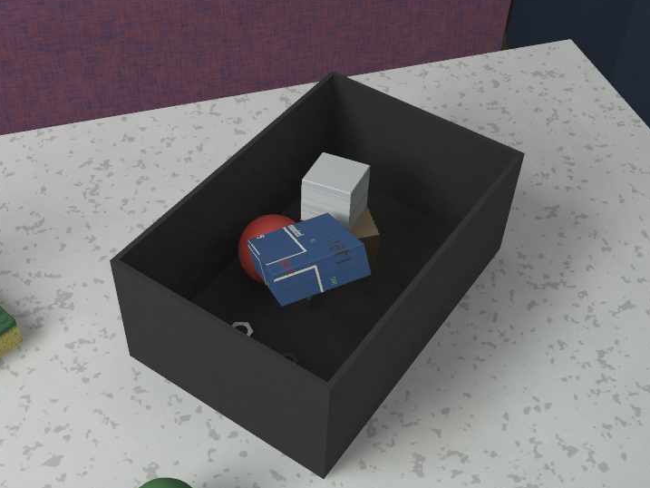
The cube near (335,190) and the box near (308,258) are 10 cm apart.
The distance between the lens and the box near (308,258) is 68 cm.
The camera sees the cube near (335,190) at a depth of 76 cm.
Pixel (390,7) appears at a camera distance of 120 cm.
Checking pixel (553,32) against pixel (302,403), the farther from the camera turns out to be pixel (553,32).
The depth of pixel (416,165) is 85 cm.
